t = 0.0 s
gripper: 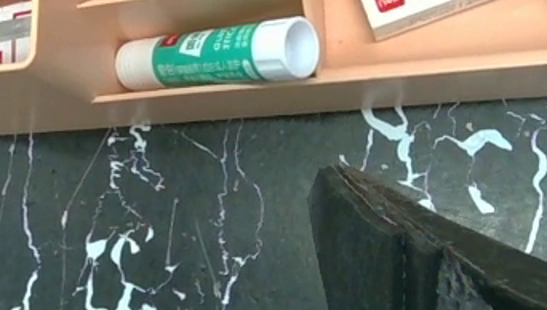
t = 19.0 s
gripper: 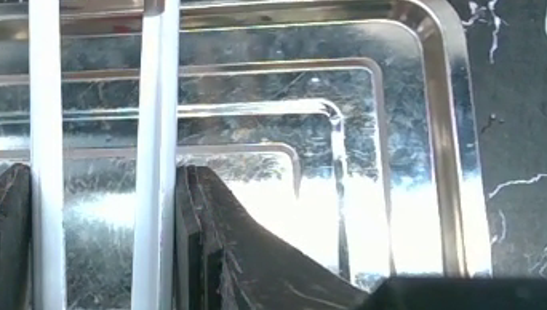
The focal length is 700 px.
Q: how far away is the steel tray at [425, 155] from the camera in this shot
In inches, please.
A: 14.4 inches.
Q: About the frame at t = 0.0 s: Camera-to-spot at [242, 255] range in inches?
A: 10.6 inches.
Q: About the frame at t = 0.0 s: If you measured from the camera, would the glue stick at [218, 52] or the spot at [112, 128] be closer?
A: The glue stick at [218, 52].
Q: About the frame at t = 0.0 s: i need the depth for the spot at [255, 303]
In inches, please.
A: 10.4 inches.
